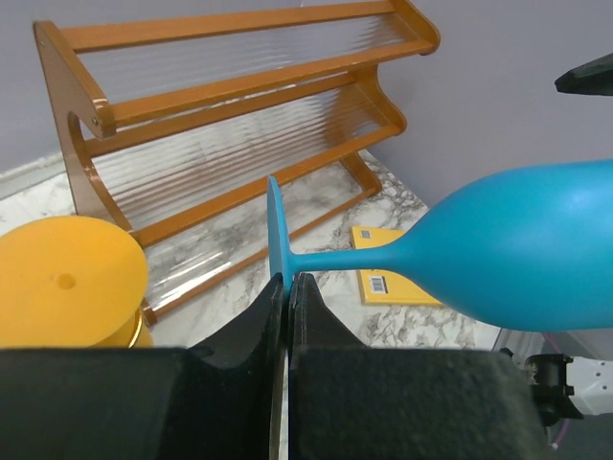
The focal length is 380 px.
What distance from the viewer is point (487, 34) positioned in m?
0.62

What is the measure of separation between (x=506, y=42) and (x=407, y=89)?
192 mm

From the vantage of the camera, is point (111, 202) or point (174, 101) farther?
point (111, 202)

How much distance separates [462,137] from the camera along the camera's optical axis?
2.426 feet

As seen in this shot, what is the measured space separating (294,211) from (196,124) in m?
0.25

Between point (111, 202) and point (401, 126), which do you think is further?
point (401, 126)

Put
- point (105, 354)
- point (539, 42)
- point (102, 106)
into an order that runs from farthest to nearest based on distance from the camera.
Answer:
point (539, 42) > point (102, 106) > point (105, 354)

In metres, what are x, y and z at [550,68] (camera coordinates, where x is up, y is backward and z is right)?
(0.265, -0.592, 0.383)

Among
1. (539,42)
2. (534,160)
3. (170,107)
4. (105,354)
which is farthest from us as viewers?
(534,160)

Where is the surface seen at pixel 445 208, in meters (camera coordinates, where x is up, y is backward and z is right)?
(0.012, -0.169, 0.061)

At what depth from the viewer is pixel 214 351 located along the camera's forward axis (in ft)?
0.24

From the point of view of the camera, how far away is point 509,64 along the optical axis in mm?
625

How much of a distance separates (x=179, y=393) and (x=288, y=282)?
101 mm

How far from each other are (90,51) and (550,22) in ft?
2.05

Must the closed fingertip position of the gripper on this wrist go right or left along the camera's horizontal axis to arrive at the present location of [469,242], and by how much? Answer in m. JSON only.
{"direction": "right", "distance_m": 0.073}

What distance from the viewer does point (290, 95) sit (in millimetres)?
589

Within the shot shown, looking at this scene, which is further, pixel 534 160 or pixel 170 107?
pixel 534 160

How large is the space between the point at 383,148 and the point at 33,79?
0.65 m

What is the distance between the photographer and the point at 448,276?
160 millimetres

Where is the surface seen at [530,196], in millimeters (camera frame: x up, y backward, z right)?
(16, -154, 91)

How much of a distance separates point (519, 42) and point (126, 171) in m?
0.66

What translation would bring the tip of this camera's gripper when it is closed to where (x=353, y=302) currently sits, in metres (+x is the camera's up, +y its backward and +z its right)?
(-0.094, -0.483, 0.081)

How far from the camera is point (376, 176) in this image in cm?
74.7

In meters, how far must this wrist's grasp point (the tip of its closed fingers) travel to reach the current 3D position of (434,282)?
0.06

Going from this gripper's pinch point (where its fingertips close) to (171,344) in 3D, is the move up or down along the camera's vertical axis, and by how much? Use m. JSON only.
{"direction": "down", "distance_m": 0.126}

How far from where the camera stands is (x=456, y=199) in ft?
0.56

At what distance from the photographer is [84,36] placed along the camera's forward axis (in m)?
0.31
